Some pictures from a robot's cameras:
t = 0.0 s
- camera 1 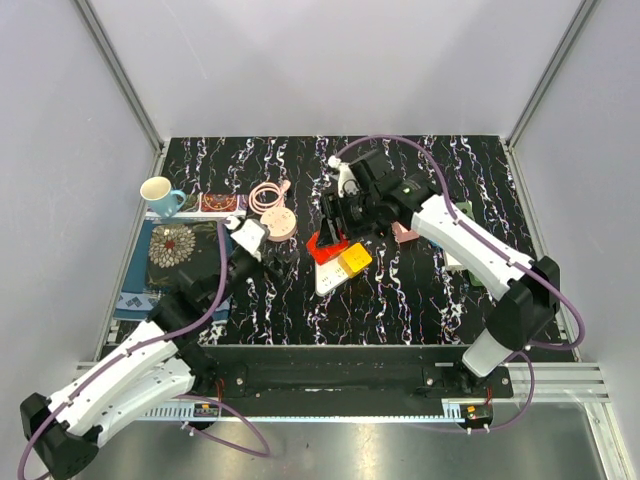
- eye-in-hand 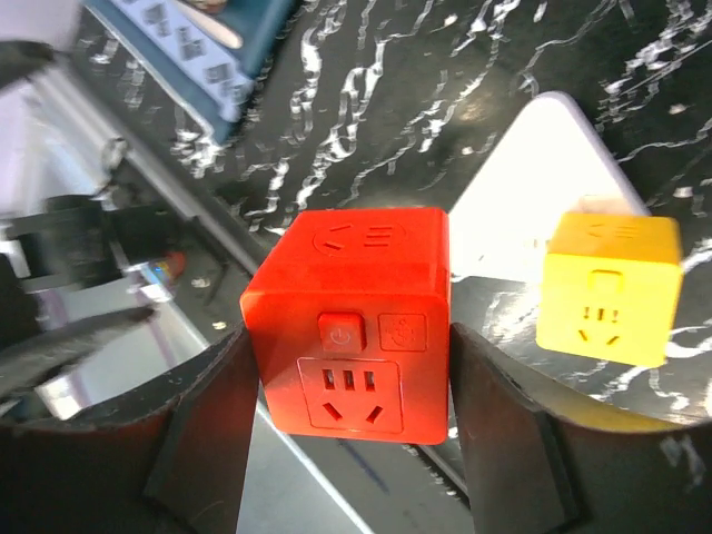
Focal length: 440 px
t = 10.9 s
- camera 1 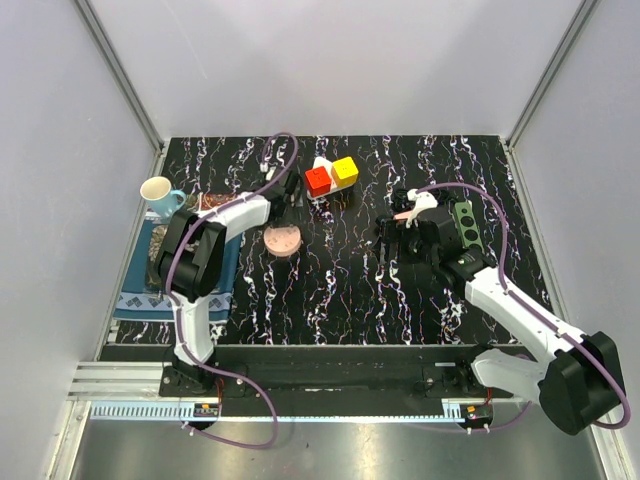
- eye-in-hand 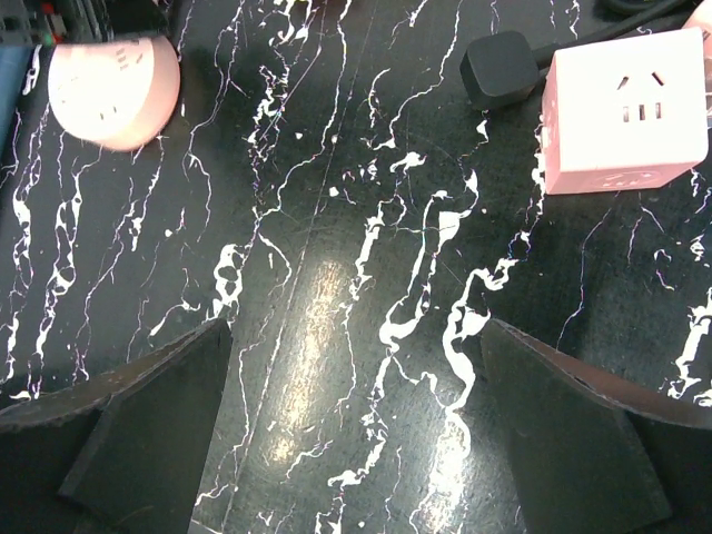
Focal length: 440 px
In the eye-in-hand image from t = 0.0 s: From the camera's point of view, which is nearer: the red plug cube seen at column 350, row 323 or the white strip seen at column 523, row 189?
the red plug cube
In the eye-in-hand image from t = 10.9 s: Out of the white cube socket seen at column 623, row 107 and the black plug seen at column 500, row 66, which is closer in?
the white cube socket
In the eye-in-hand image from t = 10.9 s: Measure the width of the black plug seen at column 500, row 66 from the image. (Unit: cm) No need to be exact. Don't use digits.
four centimetres
